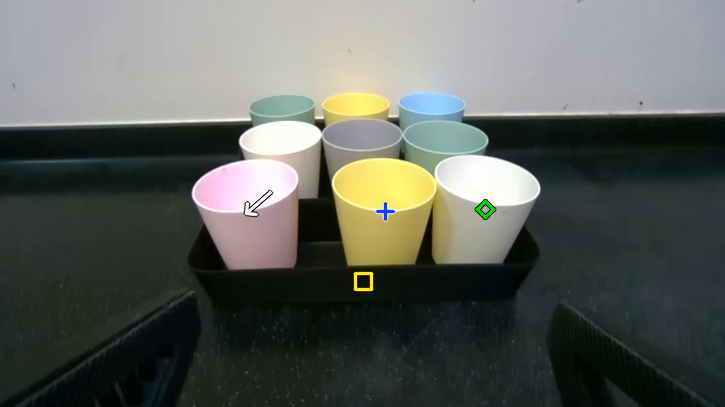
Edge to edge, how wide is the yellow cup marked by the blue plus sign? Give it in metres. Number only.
0.066
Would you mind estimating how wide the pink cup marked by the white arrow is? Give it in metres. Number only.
0.067
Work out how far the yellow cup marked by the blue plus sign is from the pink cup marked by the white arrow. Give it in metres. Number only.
0.092
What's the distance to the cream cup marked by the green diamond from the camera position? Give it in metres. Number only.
0.247
